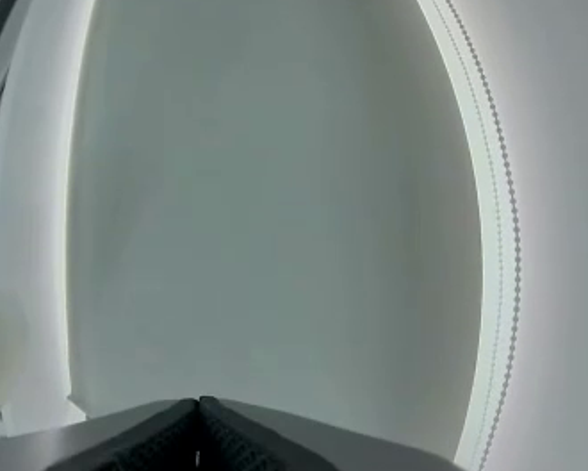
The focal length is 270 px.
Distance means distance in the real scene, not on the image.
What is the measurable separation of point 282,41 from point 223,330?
1.224ft

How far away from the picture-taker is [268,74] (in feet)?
1.05

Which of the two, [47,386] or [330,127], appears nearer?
[330,127]

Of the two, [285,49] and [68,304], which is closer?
[285,49]

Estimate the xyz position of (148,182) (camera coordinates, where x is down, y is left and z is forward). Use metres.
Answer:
(-0.090, 0.226, 0.386)

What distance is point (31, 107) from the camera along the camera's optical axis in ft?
1.43

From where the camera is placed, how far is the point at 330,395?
0.867 ft

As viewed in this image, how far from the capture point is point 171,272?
1.158 ft

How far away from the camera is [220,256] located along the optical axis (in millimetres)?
326

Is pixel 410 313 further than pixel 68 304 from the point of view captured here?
No

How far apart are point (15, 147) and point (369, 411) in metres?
0.83

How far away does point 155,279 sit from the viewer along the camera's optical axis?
364 millimetres

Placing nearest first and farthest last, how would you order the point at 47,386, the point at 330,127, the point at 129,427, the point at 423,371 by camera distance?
the point at 129,427
the point at 423,371
the point at 330,127
the point at 47,386

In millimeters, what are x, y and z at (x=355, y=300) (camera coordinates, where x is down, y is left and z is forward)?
(61, -61, 268)

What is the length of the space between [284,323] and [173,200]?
232mm

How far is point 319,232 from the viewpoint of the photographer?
0.29 m

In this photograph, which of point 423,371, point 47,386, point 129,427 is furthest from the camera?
point 47,386

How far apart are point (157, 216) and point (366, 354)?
1.090 ft

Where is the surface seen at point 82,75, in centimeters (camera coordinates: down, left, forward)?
(-46.2, 52.4, 52.9)

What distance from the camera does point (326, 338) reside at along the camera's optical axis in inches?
10.76

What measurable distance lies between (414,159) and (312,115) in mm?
114

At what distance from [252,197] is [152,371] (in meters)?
0.32

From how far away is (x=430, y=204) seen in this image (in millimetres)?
253
